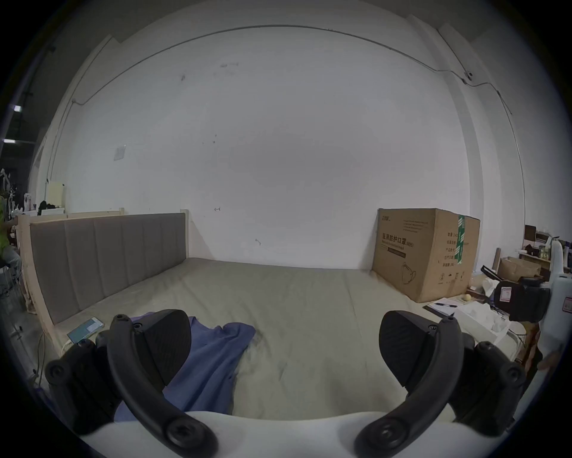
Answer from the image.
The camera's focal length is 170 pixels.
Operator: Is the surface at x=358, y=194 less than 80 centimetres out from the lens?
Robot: no
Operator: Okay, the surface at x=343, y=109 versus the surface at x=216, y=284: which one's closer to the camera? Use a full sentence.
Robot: Out of the surface at x=343, y=109 and the surface at x=216, y=284, closest to the camera is the surface at x=216, y=284.
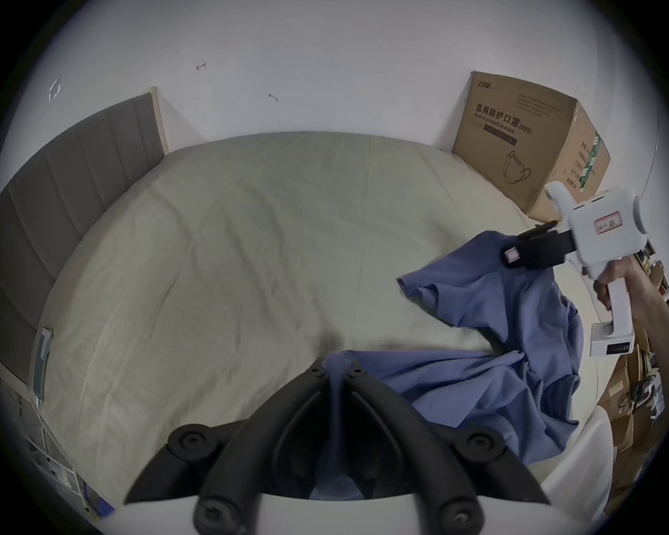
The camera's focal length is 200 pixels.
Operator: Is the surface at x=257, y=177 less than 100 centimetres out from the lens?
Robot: yes
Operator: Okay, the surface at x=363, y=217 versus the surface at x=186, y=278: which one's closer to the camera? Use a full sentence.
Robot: Out of the surface at x=363, y=217 and the surface at x=186, y=278, closest to the camera is the surface at x=186, y=278.
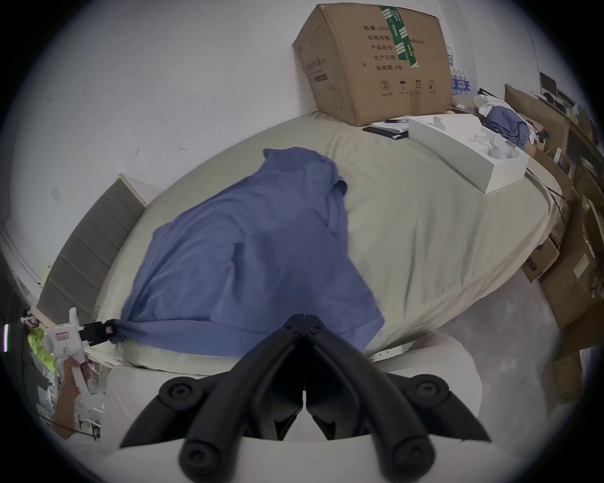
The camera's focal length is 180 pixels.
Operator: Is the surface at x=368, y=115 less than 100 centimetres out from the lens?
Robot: yes
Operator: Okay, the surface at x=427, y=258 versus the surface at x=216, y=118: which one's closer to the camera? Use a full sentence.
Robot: Out of the surface at x=427, y=258 and the surface at x=216, y=118, closest to the camera is the surface at x=427, y=258.
